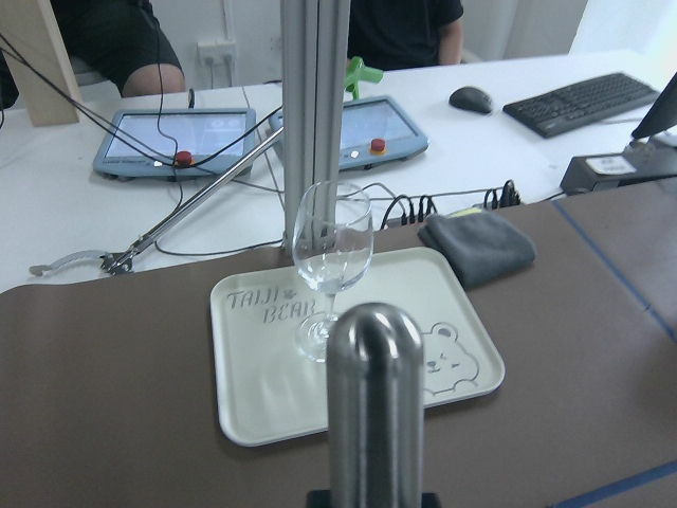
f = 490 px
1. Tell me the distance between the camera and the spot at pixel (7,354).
roughly 538 millimetres
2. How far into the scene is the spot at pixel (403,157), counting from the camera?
roughly 1012 millimetres
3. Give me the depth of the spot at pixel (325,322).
roughly 574 millimetres
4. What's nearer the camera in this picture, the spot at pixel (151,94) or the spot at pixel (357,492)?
the spot at pixel (357,492)
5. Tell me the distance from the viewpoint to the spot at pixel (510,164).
roughly 1042 millimetres
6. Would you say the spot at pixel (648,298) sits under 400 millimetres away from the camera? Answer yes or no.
no
